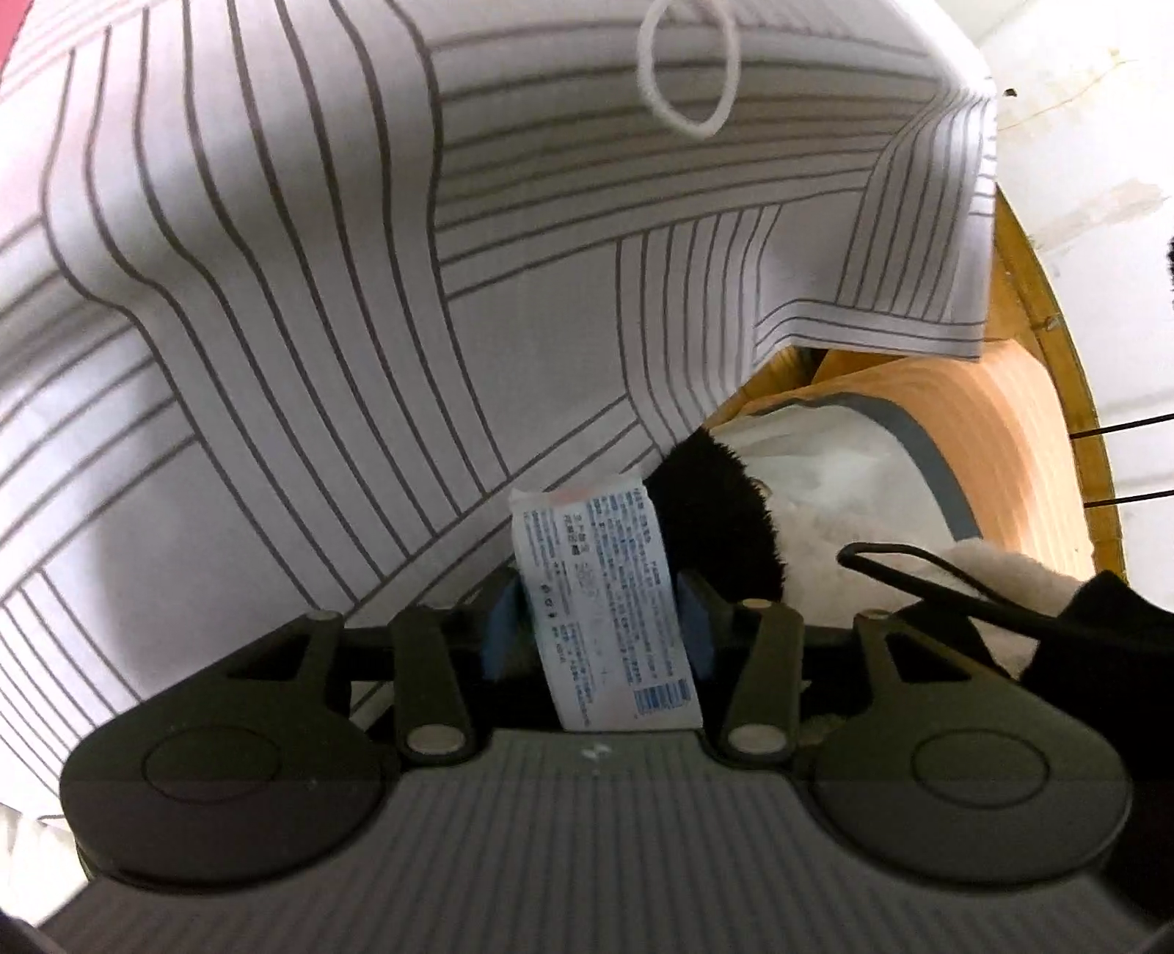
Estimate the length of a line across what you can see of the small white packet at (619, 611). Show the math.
Real size ~ 3.7 cm
Edge pixels: (534, 630), (674, 599)
Size in the image = sqrt((674 - 534)**2 + (630 - 599)**2) = 143 px
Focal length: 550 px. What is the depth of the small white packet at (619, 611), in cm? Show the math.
Depth = focal length * real size / size in the image = 550 * 3.7 / 143 = 14.2 cm
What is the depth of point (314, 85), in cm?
6.3
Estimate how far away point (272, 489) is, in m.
0.113
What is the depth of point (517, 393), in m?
0.157
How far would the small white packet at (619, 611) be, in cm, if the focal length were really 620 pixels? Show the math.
Depth = focal length * real size / size in the image = 620 * 3.7 / 143 = 16.0 cm
